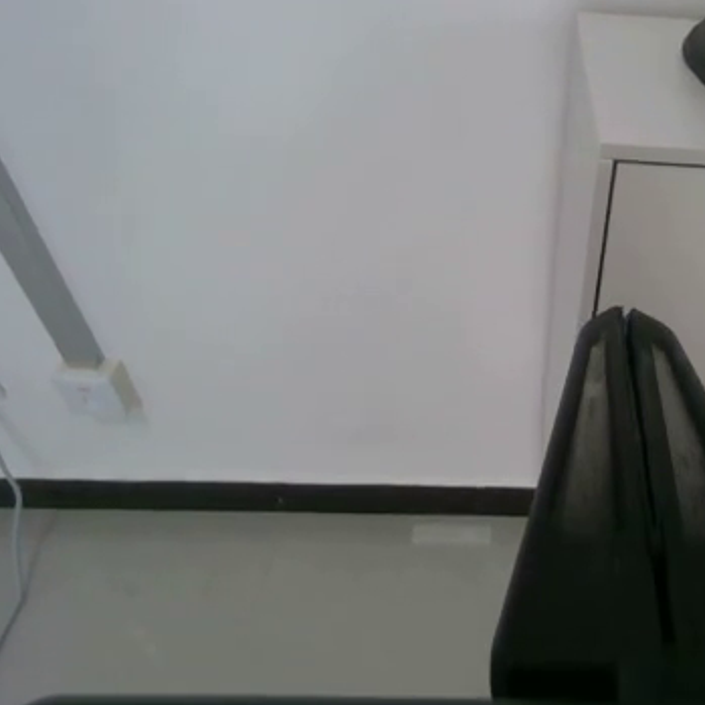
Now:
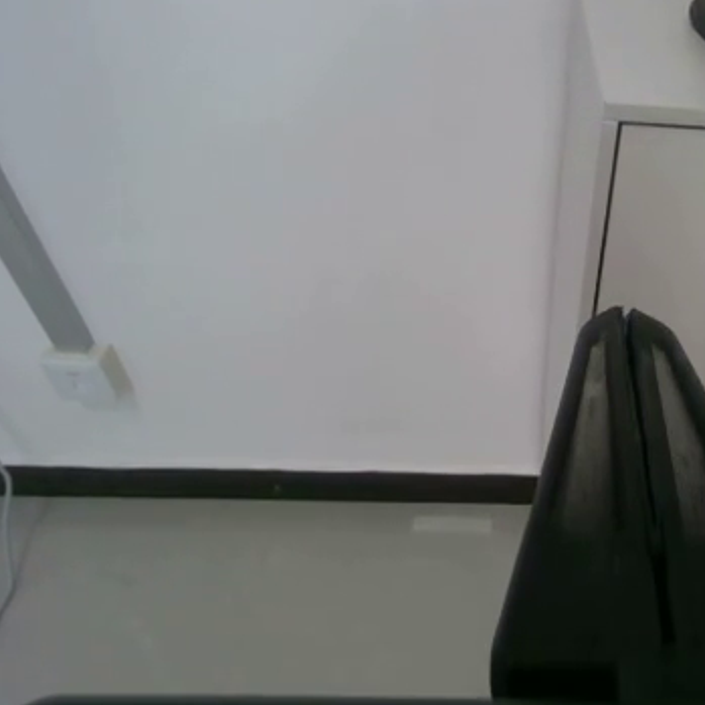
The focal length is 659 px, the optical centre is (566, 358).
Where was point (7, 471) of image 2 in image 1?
[17, 484]
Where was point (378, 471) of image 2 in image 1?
[381, 484]
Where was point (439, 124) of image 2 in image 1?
[442, 149]
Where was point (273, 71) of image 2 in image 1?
[282, 99]
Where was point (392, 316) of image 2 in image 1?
[396, 333]
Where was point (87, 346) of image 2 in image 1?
[98, 362]
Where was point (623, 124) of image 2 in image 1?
[618, 162]
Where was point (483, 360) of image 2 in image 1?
[484, 376]
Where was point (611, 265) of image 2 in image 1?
[608, 284]
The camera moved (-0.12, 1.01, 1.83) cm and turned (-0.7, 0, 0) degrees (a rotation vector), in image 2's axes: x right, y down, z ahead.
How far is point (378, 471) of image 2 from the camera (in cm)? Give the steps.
Same point in image 1: (381, 484)
Lens distortion: small
With the camera's turn undone = (381, 484) rotated by (0.7, 0, 0) degrees = (381, 476)
Shift in y = 476 − 471 = 5 px, too small to triangulate
Estimated depth ≈ 93.5 cm
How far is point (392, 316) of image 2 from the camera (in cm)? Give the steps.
Same point in image 1: (396, 333)
Lens distortion: small
With the camera's turn undone = (396, 333) rotated by (0.7, 0, 0) degrees = (396, 325)
Shift in y = 325 − 316 = 9 px, too small to triangulate
Estimated depth ≈ 75.7 cm
